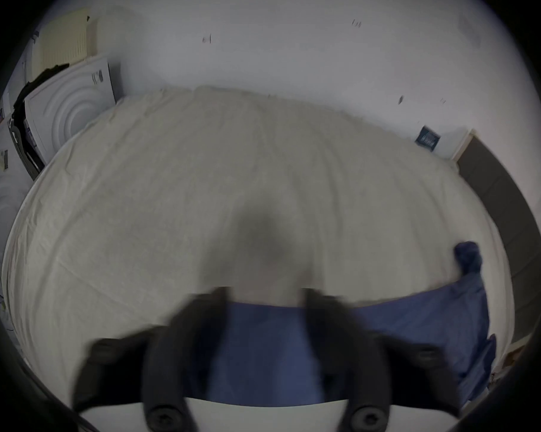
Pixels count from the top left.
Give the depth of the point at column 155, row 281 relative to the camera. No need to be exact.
Approx. 14 centimeters.
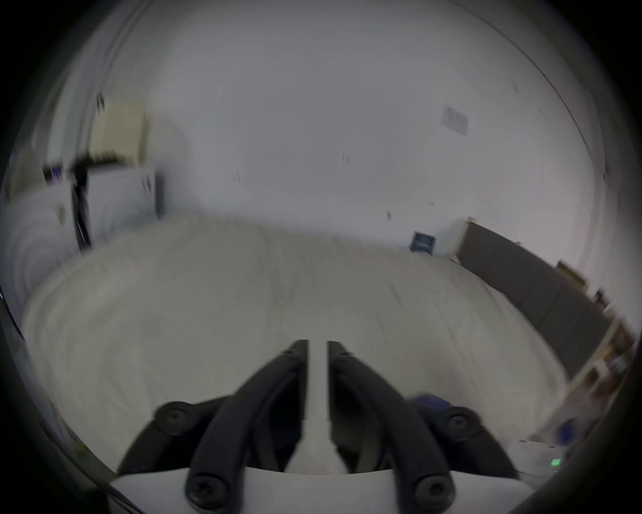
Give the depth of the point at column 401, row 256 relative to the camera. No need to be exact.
Approx. 97 centimeters.
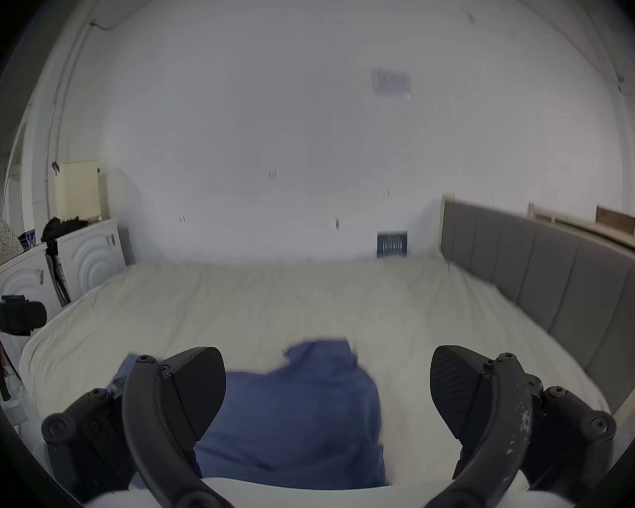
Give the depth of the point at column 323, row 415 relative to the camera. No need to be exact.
Approx. 32 centimeters.
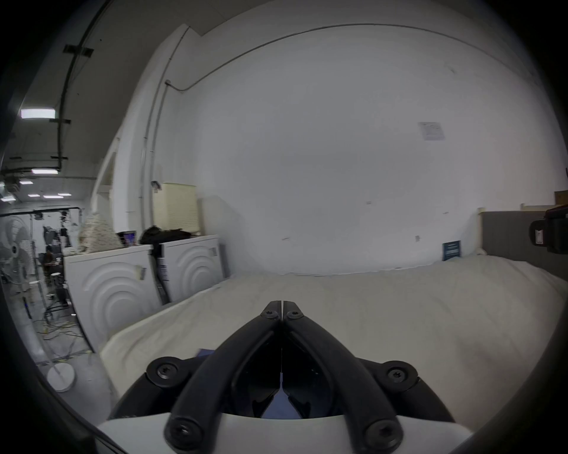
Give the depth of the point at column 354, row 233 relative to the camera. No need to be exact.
Approx. 111 centimeters.
